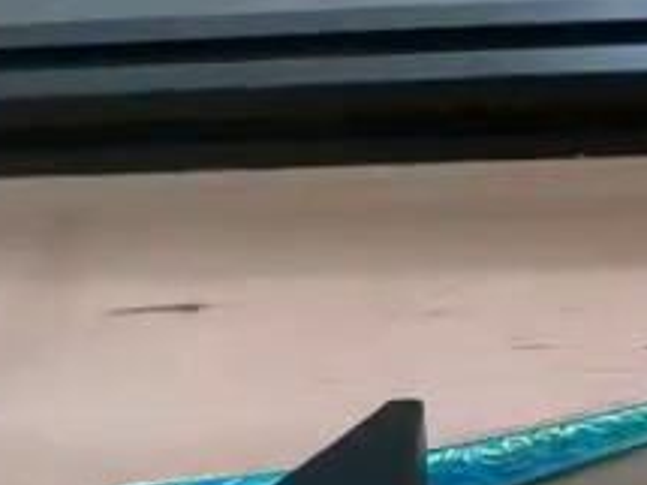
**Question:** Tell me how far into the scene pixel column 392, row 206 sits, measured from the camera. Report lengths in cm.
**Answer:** 17.5

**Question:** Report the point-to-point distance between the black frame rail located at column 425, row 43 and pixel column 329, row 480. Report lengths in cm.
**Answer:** 13.1

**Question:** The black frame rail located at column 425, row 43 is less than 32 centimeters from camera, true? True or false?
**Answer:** True

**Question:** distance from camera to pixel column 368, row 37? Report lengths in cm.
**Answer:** 20.0

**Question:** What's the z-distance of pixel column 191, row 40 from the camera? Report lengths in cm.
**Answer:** 21.0

